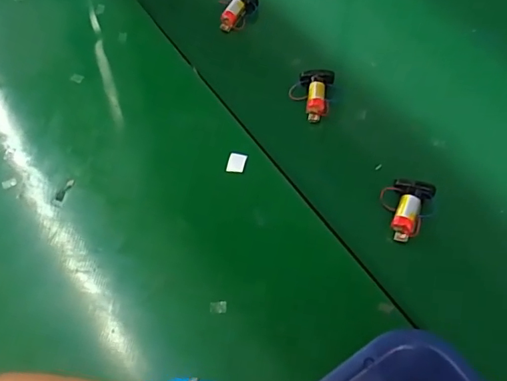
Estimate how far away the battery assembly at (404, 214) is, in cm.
40.3
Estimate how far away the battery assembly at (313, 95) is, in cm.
47.1
